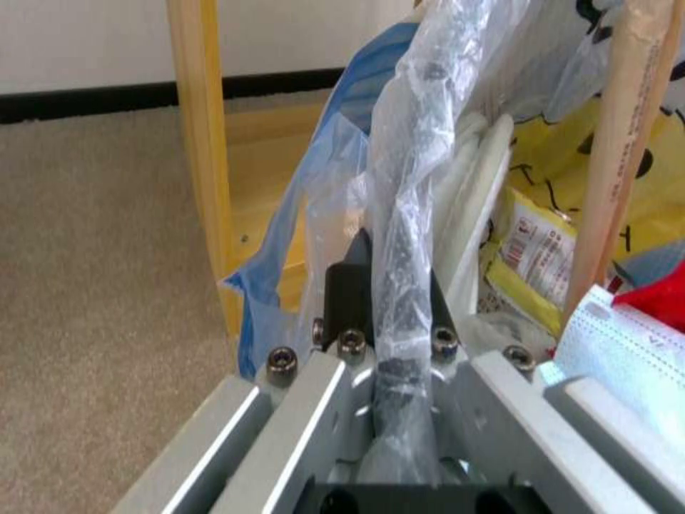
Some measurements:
**Question:** Give me the range from the camera to the yellow packet at column 531, row 263. Answer in inches. Leave out the unit.
**Answer:** 7.8

**Question:** What is the Euclidean distance between the spot at column 81, row 306 and the yellow packet at column 531, row 263, in inches? Leave out the unit.
**Answer:** 25.3

**Question:** how far away is the spot at column 511, row 115 from the camera in this shot
Answer in inches. Leave out the unit.
**Answer:** 6.7

**Question:** please estimate depth for the spot at column 516, row 188
Answer in inches. Leave out the unit.
**Answer:** 7.8

